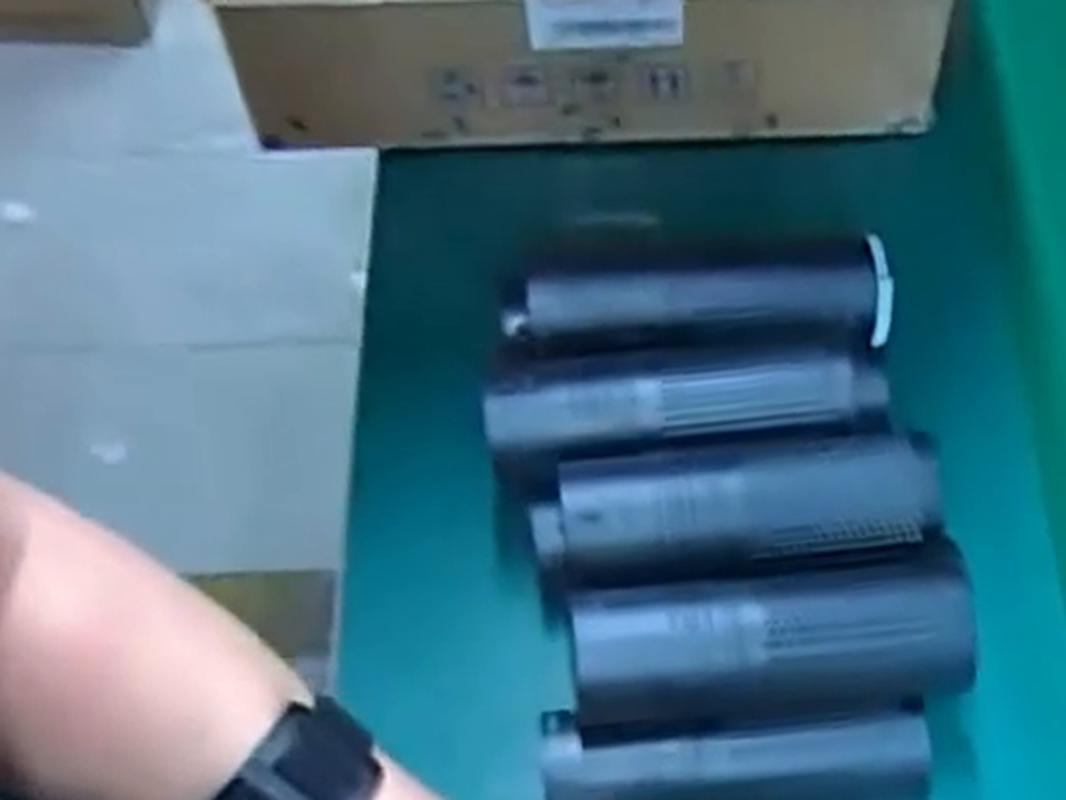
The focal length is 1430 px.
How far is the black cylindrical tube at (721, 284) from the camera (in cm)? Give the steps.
Endpoints: (505, 294), (895, 294)
True size ≈ 18.2 cm
Size in pixels = 895 − 505 = 390 px
Depth = focal length × true size ÷ size in pixels = 1430 × 18.2 ÷ 390 = 66.7 cm
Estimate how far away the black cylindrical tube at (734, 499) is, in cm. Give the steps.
Endpoints: (531, 530), (939, 489)
True size ≈ 17.7 cm
Size in pixels = √((939 − 531)² + (530 − 489)²) = 410 px
Depth = focal length × true size ÷ size in pixels = 1430 × 17.7 ÷ 410 = 61.7 cm
